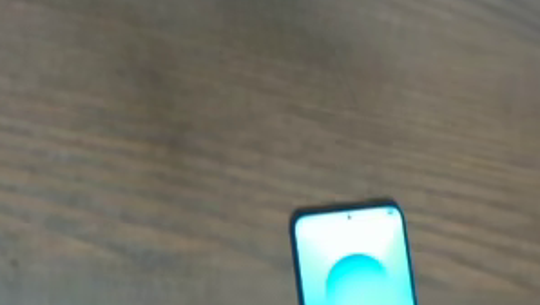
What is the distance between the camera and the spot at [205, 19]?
38.4 cm
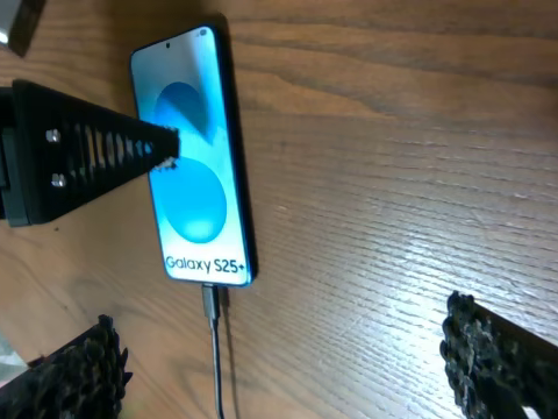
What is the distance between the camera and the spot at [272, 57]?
19.8 cm
